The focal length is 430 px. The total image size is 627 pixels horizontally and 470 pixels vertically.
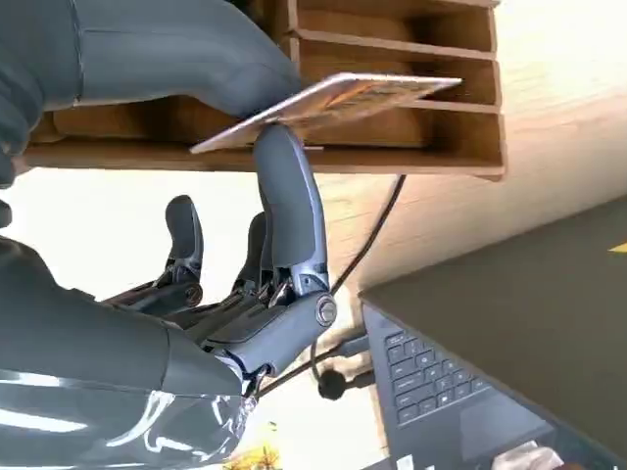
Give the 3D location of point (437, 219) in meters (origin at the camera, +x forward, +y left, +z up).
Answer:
(0.359, -0.104, 0.013)

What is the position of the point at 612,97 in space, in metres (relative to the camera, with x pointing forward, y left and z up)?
(0.373, -0.259, 0.120)

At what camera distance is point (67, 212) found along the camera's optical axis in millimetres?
268

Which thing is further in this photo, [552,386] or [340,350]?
[340,350]

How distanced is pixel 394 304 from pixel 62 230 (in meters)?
0.228

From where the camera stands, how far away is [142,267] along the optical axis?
0.298 meters

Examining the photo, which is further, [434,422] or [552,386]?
[434,422]

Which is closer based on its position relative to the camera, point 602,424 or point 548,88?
point 602,424

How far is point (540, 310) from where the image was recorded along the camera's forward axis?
0.228m

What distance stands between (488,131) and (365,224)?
14.2 cm

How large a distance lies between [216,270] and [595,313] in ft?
0.781

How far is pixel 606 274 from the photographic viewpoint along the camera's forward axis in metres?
0.246

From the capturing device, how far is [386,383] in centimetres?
38.4

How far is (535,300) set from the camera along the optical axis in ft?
0.794

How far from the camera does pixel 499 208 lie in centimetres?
37.5

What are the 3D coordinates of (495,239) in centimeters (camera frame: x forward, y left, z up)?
(38.3, -16.2, -0.4)

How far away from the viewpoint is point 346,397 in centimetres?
39.9

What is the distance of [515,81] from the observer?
0.336 meters

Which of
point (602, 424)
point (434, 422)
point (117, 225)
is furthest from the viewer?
point (434, 422)

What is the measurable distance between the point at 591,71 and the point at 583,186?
10.1 centimetres

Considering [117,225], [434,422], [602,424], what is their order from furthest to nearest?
[434,422], [117,225], [602,424]

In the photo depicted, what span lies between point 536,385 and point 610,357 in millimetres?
34

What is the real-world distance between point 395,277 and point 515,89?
0.585 feet
